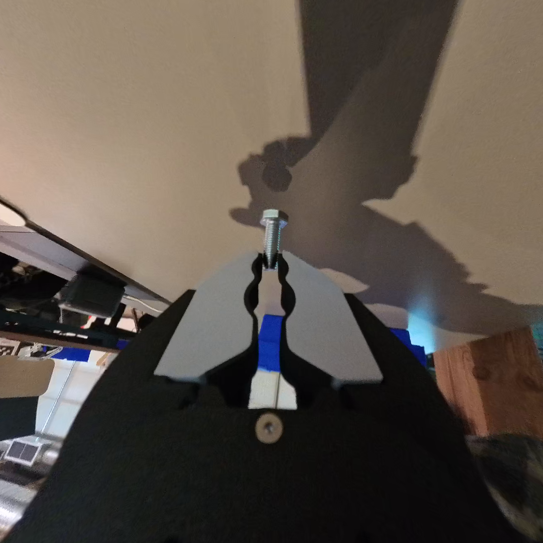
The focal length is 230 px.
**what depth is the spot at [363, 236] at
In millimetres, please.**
Depth: 182mm.

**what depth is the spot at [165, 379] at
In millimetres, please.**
Depth: 62mm.

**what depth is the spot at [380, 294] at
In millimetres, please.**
Depth: 281mm.

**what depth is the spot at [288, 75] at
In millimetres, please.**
Depth: 93mm.

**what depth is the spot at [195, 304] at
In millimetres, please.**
Depth: 87mm.

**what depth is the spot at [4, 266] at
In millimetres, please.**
Depth: 1591mm.

